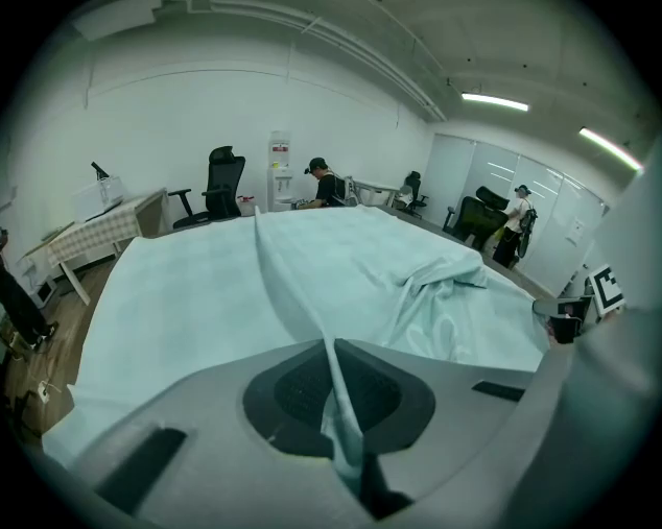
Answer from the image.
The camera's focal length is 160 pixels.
### the depth at the point at 231,320?
0.18 meters

### Depth estimate for the point at 262,192, please.
1.96 meters

### What's the distance to the point at 398,179 from the camera position?
3.41 meters

### At what distance from the camera does the point at 204,140 appear?
1.20 meters

### Quick one: depth of the point at 250,208?
1.68 meters

### What's the length of the vector from the point at 262,192 to the point at 398,179?
3.16 meters

